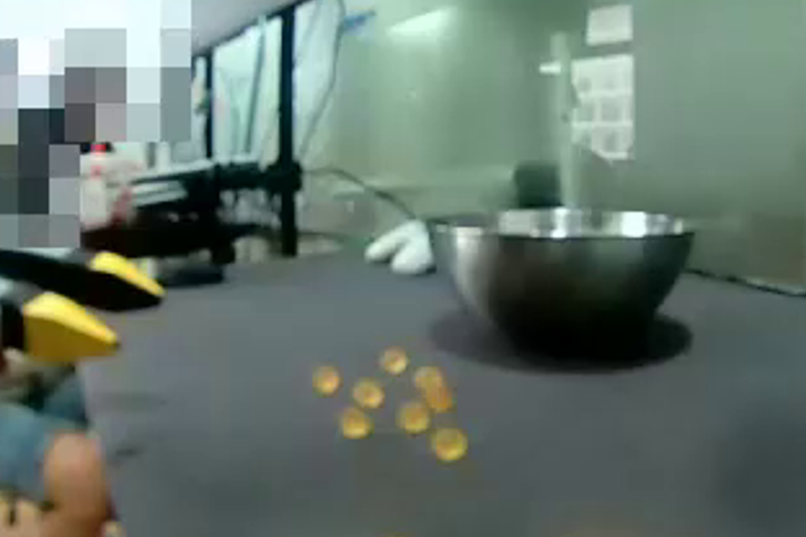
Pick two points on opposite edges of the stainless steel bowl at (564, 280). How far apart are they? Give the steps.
Physical span ≈ 14.9 cm
Edge pixels: (450, 278), (675, 278)
Span in the image = 675 - 450 = 225 px
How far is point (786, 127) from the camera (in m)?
0.599
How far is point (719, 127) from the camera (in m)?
0.673
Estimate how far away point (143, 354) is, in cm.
37.9
